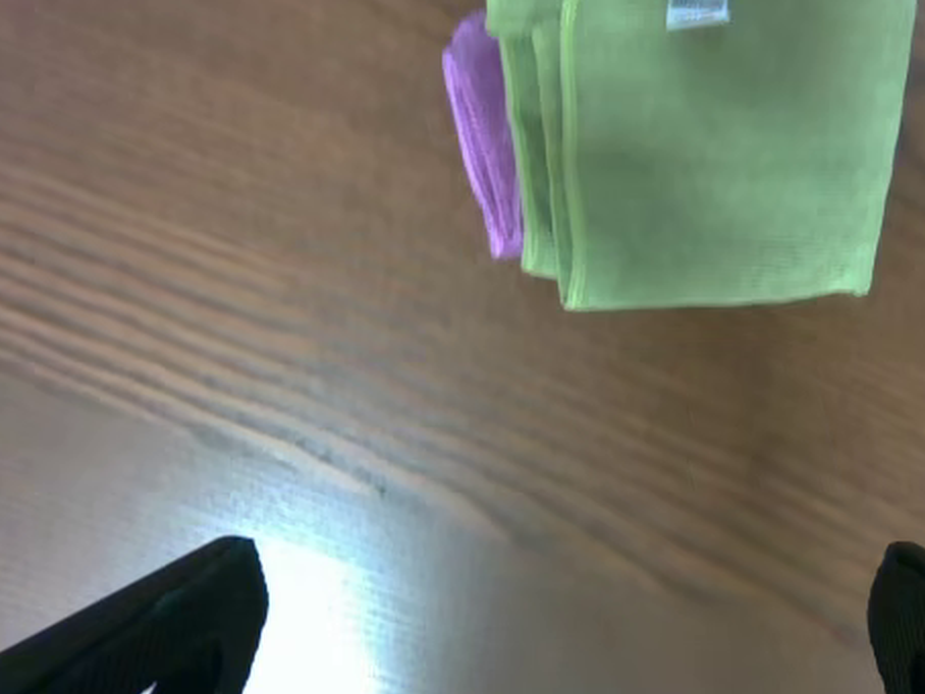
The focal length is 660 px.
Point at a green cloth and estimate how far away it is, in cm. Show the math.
Location: (708, 135)
Edge pixels: (516, 140), (895, 140)
Span in pixels = 895 − 516 = 379 px
Real span ≈ 14.6 cm
Distance from the camera = focal length × real span ÷ span in pixels = 660 × 14.6 ÷ 379 = 25.4 cm
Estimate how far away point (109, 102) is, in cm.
25.8
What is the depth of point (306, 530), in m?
0.272
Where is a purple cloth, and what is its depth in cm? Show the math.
Location: (471, 55)
Edge pixels: (466, 18), (500, 256)
Span in pixels = √((500 − 466)² + (256 − 18)²) = 240 px
Real span ≈ 9.2 cm
Distance from the camera = focal length × real span ÷ span in pixels = 660 × 9.2 ÷ 240 = 25.3 cm
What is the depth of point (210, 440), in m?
0.266
